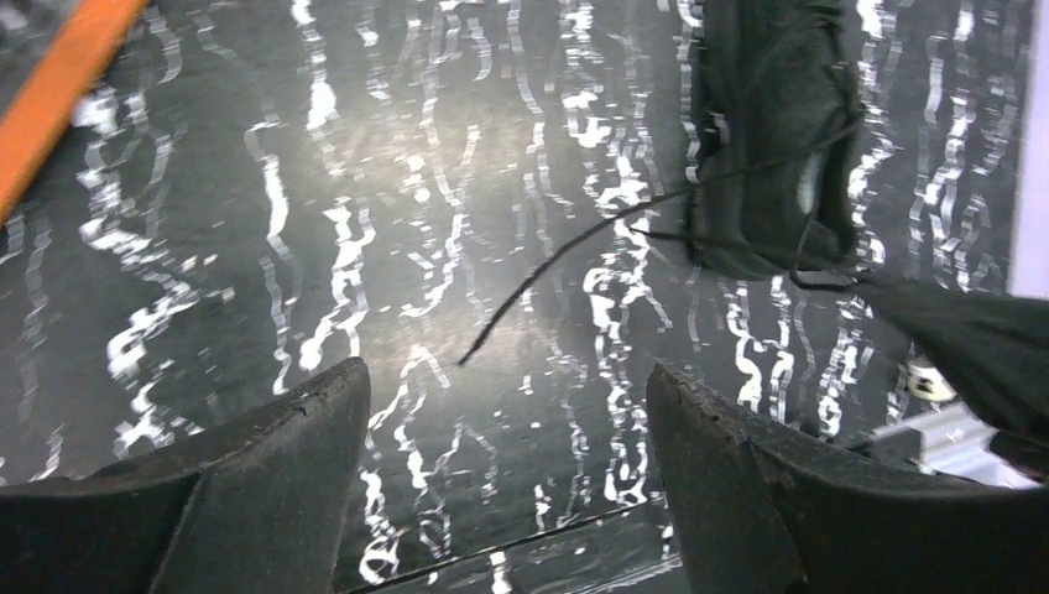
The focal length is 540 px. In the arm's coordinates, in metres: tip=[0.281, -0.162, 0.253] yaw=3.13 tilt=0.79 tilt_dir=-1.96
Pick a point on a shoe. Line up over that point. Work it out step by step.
Shoe: at (777, 74)
Spot straight below the gripper: (388, 278)
Gap right in the picture ≈ 0.258 m
Gap up in the picture ≈ 0.141 m
Picture right, in the arm's axes = (cos(yaw), sin(yaw)) = (cos(3.13), sin(3.13)) = (-1.000, 0.012)
Picture up, in the arm's axes = (-sin(yaw), cos(yaw)) = (-0.012, -1.000)
Move = gap right × picture right + gap up × picture up = 0.258 × (-1.000, 0.012) + 0.141 × (-0.012, -1.000) = (-0.260, -0.138) m
Target = tip + move = (0.281, -0.162) + (-0.260, -0.138) = (0.021, -0.300) m
Distance to move = √((-0.260)² + (-0.138)²) = 0.294 m
Lined up to begin with (within 0.02 m)? 0.294 ≥ 0.02, so no
